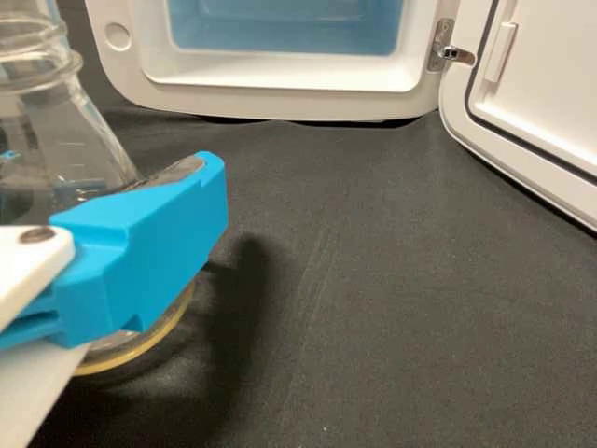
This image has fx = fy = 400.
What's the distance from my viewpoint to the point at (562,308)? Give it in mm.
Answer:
Somewhere near 186 millimeters.
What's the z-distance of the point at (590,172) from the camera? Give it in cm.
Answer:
Maybe 21.7 centimeters.
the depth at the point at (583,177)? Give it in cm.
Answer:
22.3 centimeters from the camera.
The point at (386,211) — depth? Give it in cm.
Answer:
About 23.9 centimeters.
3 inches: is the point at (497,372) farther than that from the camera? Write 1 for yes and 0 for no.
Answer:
1
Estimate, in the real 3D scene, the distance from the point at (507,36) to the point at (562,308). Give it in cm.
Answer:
Around 16.0 centimeters.
